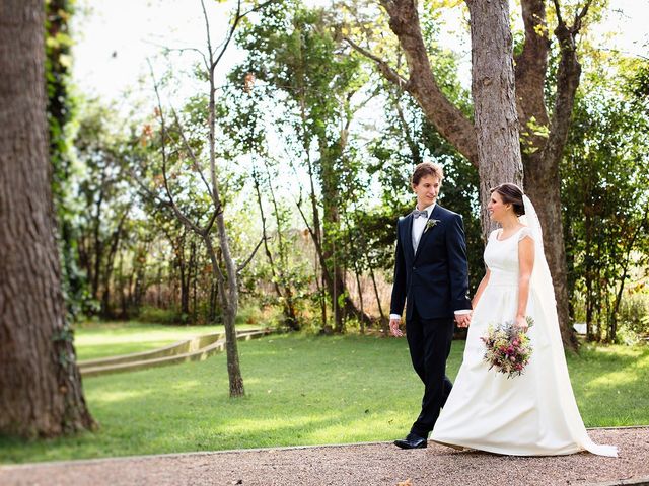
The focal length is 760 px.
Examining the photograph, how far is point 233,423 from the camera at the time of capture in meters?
5.39

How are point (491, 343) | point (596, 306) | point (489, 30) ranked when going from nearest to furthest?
point (491, 343), point (489, 30), point (596, 306)

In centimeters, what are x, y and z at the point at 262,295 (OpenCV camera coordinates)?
(-57, 48, 696)

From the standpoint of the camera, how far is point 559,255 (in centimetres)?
949

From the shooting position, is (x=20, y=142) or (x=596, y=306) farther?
(x=596, y=306)

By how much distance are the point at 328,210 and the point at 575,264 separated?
13.5 ft

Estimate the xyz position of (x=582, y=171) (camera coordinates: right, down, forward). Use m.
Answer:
(3.82, -1.06, 11.16)

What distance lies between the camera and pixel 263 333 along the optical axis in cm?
752

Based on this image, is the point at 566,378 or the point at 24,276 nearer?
the point at 24,276

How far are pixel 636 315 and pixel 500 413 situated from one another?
27.5 ft

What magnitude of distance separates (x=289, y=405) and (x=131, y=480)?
13.1 feet

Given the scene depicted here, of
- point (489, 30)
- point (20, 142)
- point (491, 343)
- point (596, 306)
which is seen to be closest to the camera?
point (20, 142)

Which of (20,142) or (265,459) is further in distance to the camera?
(265,459)

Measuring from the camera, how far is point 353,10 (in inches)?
401

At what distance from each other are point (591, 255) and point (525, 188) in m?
2.45

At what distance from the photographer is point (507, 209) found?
465 centimetres

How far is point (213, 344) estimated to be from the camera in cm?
589

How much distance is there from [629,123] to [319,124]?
5.74 meters

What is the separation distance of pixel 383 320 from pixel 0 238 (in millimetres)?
9999

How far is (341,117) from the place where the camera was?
33.4 feet

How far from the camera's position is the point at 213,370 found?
5.74 m

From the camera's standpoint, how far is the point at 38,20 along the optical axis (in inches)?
87.0

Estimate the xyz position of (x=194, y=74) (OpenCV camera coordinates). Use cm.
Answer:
(-70, -91, 407)
